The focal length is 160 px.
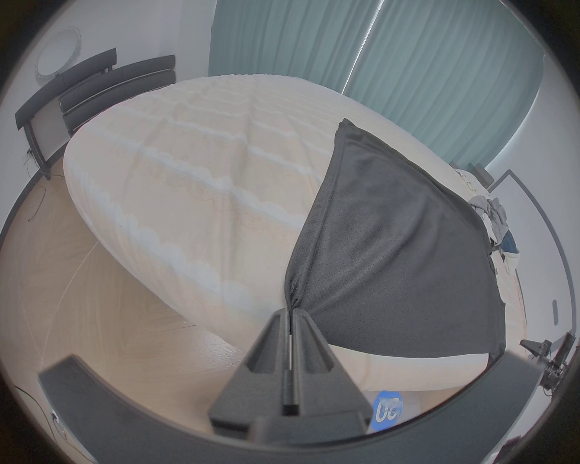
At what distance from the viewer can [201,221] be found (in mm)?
114

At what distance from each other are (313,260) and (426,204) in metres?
0.256

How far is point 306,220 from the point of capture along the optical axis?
14.0 centimetres

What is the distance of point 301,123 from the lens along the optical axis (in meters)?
0.266

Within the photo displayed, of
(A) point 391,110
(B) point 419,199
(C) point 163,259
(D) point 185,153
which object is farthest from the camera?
(A) point 391,110

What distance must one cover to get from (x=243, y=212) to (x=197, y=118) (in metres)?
0.210

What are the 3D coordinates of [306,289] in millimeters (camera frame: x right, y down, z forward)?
(12, 41, 109)

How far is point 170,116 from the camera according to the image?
18.2cm

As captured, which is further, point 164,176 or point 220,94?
point 220,94

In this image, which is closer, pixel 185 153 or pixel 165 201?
pixel 165 201

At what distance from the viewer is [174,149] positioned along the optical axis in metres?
0.145

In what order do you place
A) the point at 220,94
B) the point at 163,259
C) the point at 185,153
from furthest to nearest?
the point at 220,94, the point at 185,153, the point at 163,259

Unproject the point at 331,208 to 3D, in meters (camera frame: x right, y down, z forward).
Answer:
(0.043, -0.024, 0.155)

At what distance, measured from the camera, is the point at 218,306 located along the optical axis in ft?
0.318

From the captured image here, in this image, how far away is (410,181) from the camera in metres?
0.248

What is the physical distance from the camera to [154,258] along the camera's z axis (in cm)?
9.6

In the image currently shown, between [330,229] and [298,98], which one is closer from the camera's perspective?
[330,229]

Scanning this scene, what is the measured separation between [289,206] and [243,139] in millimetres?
119

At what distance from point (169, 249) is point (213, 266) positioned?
38 mm

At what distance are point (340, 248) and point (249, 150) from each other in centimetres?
15.3

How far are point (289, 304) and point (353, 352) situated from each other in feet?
0.224

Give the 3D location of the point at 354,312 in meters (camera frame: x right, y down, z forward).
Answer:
(0.052, 0.064, 0.111)

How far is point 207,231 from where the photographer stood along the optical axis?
111mm
